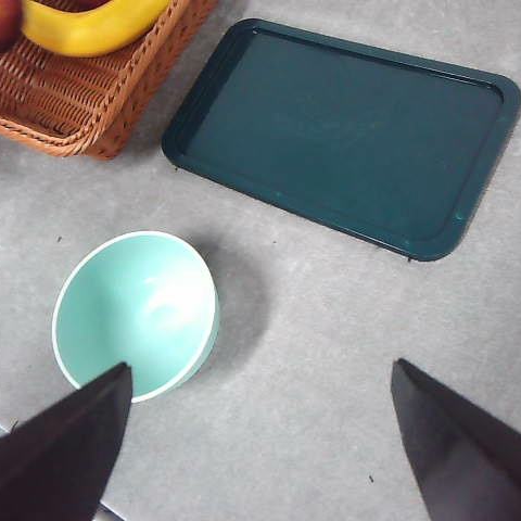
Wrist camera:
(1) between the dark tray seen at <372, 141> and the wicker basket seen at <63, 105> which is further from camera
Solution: the wicker basket
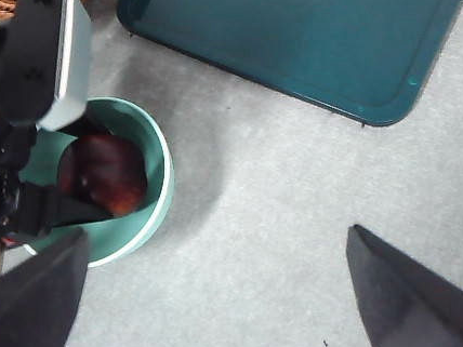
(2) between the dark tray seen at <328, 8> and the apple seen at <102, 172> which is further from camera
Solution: the dark tray
